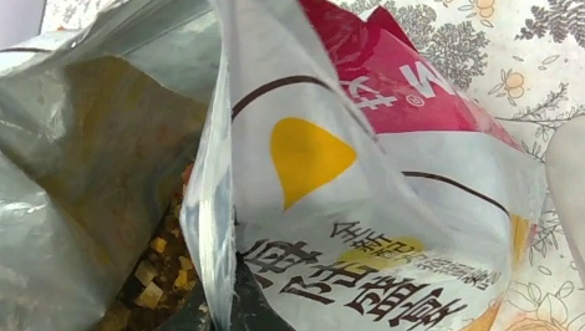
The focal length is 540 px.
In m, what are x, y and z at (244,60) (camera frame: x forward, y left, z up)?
(0.127, 0.012, 0.024)

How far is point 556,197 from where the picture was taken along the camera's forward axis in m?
0.33

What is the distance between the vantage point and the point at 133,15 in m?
0.12

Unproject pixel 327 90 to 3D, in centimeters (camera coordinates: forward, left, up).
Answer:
(14.1, -0.8, 1.9)

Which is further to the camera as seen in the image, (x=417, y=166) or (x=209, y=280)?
(x=417, y=166)

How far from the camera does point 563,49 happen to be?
347 mm

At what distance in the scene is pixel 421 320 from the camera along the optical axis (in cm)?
20.1

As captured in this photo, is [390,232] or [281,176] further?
[390,232]

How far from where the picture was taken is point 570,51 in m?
0.34

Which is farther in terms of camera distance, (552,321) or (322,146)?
(552,321)

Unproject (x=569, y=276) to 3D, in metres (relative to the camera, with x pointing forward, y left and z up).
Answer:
(0.317, -0.155, -0.063)

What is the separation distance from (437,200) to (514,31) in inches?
8.23

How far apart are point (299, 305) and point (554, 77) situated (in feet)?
0.83

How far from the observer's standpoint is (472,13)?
1.256 ft

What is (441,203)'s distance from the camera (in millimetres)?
201

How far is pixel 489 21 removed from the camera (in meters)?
0.37

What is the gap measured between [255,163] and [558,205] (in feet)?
0.84

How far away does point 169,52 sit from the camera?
142 millimetres

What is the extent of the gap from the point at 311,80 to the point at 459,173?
0.308ft

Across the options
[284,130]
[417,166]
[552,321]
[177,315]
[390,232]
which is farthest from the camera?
[552,321]

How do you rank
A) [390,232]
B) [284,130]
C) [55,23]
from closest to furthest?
[284,130] < [390,232] < [55,23]

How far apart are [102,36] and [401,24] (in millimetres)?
314

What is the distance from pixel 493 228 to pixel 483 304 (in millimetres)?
33
